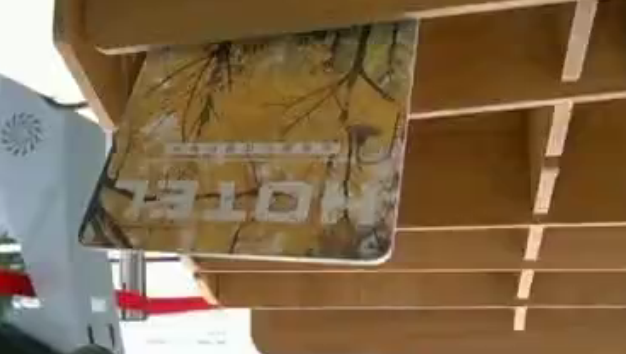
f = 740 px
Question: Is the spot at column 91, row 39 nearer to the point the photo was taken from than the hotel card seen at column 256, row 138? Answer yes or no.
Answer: no

